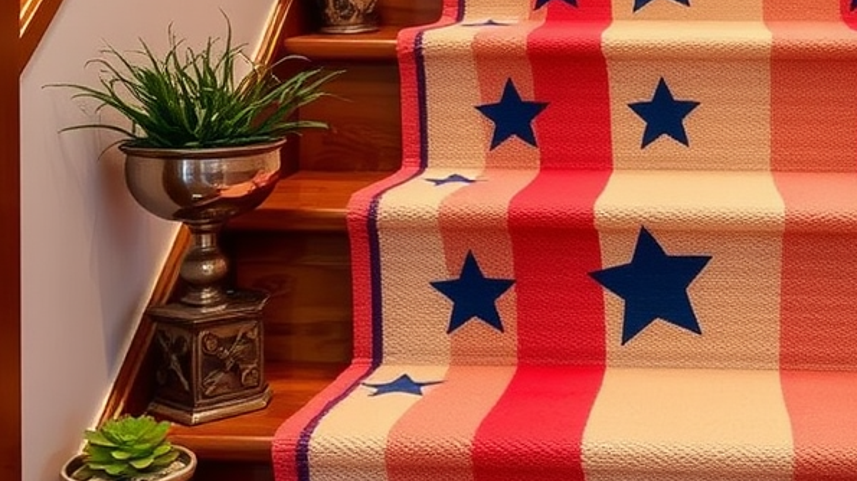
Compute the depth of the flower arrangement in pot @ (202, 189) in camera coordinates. 2.00 m.
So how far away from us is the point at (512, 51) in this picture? 2.41 m.
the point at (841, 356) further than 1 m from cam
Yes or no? Yes.
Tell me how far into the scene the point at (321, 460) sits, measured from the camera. 1.99 m.
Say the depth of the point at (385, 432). 2.00 m.
